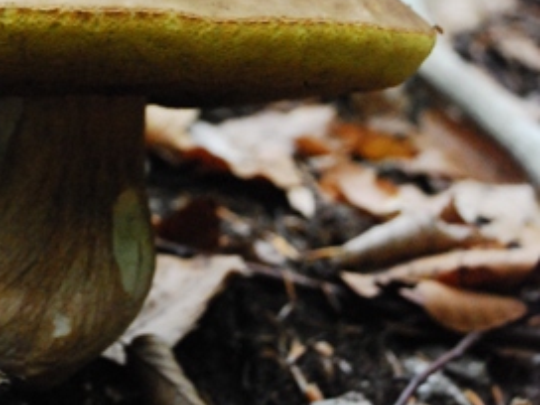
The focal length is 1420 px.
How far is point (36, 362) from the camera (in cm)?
30.6
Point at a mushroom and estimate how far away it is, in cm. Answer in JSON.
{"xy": [74, 64], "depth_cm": 25.8}
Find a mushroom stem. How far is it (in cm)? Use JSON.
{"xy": [44, 231], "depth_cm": 31.2}
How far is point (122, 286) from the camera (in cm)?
31.3
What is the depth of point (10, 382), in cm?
31.0
